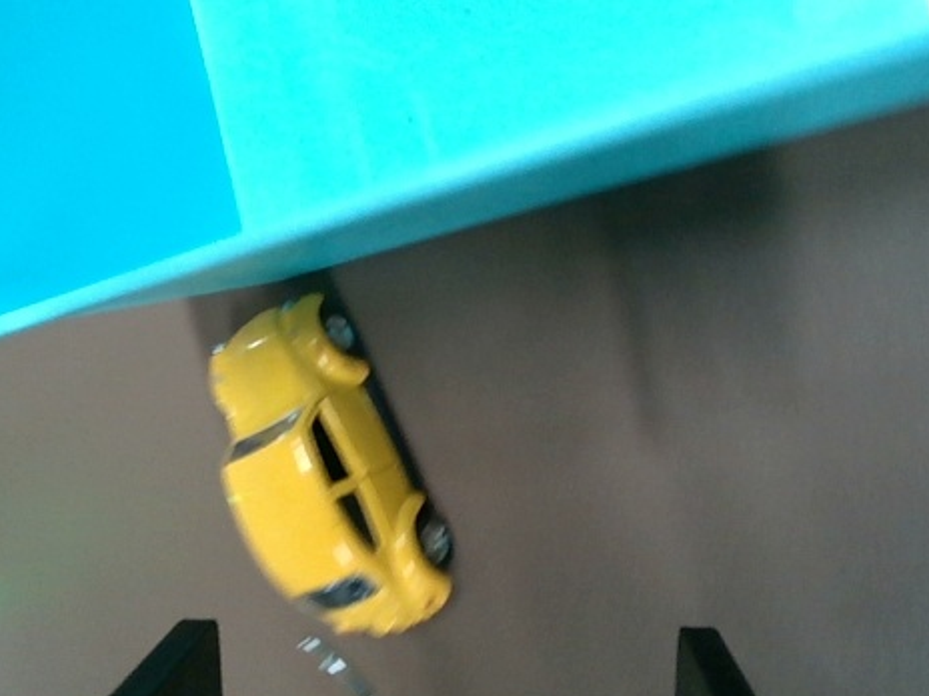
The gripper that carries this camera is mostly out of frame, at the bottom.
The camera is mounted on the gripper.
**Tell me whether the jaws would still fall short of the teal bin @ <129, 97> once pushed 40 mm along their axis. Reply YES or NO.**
YES.

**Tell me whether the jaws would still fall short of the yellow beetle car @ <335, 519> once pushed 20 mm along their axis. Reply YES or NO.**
YES.

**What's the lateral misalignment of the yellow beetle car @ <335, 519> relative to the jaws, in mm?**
left by 35

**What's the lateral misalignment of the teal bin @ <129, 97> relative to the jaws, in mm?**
left by 98

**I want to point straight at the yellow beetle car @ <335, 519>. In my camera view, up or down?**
up

